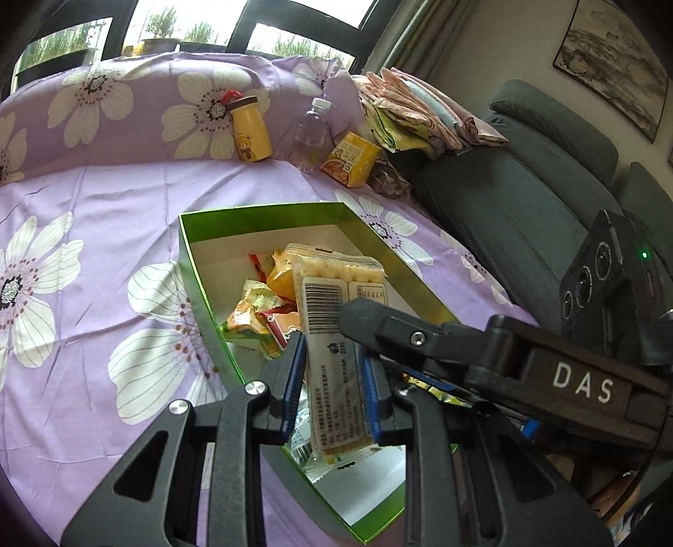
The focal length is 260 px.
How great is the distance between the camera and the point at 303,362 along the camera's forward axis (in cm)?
10.3

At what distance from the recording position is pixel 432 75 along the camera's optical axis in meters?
1.004

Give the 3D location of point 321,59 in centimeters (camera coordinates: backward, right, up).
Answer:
(-50.2, -4.0, 56.7)

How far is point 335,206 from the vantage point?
0.318m

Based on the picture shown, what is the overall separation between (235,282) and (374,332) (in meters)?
0.203

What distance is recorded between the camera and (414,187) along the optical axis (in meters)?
0.772

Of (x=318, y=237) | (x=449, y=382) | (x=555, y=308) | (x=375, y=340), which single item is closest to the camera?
(x=449, y=382)

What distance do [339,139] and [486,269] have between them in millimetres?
503

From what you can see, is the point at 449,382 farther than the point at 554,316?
No

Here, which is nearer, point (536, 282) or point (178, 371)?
point (178, 371)

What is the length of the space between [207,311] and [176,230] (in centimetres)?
18.3

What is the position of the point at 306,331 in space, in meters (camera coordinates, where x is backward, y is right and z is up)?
(-0.117, -0.014, -0.026)

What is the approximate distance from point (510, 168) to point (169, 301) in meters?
0.890

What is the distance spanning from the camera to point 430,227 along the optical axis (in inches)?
23.15

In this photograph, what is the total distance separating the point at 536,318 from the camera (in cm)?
52.4

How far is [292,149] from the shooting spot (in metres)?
0.523

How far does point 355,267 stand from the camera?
0.140 meters
